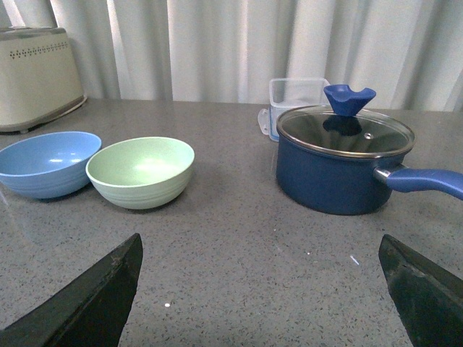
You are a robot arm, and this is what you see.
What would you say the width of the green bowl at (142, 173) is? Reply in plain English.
Measured across, the green bowl at (142, 173) comes to 12.7cm.
